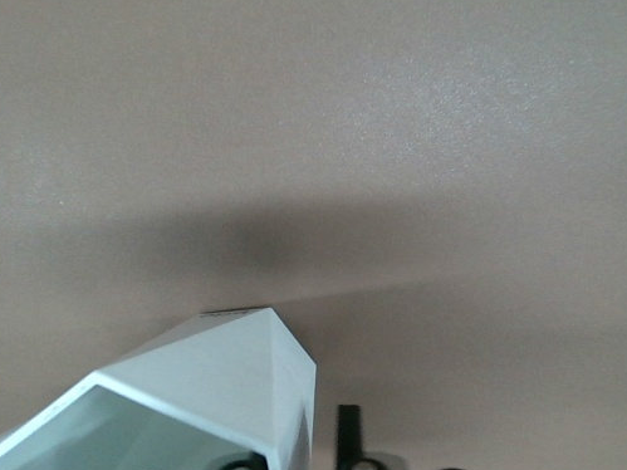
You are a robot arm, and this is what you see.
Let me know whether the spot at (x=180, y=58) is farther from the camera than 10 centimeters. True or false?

True.

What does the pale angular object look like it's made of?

Possibly plastic or stiff card

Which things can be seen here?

A white faceted hollow object, a few black parts at the bottom edge, and a plain grayish-brown surface.

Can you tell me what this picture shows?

A white, angular, open-fronted object sits at the lower left on a plain grayish-brown surface, with some black parts along the bottom edge and soft shadows nearby.

